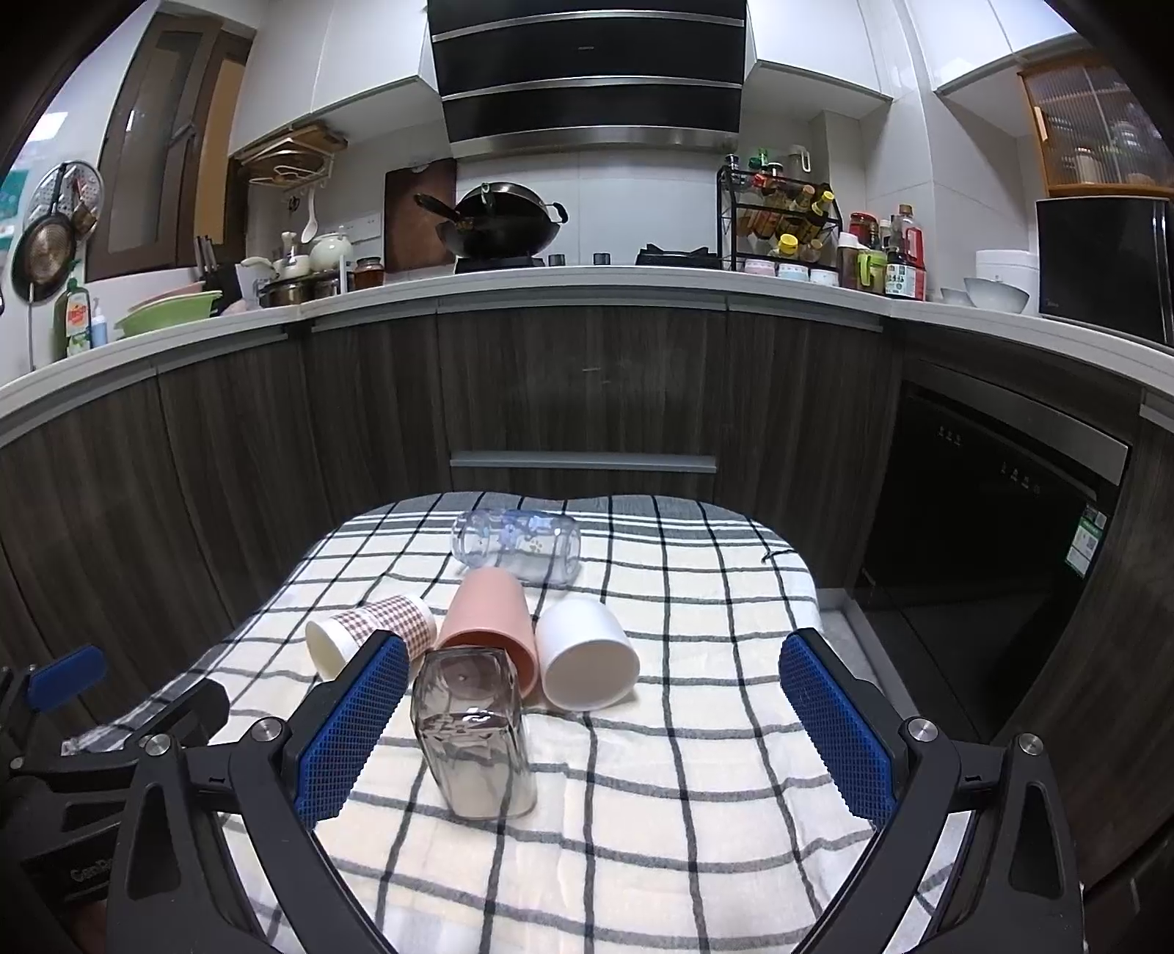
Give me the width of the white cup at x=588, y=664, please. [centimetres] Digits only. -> 6.2
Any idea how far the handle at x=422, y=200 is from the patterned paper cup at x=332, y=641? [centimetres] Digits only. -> 88.3
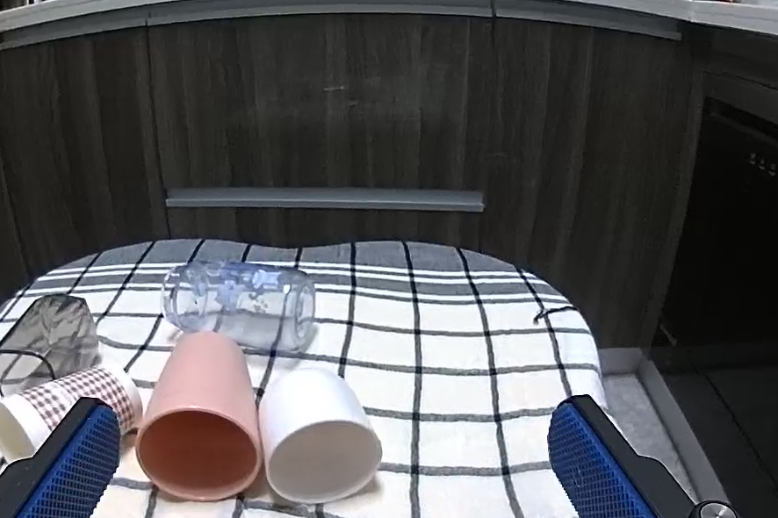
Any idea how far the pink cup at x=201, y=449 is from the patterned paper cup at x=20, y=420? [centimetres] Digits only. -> 11.5
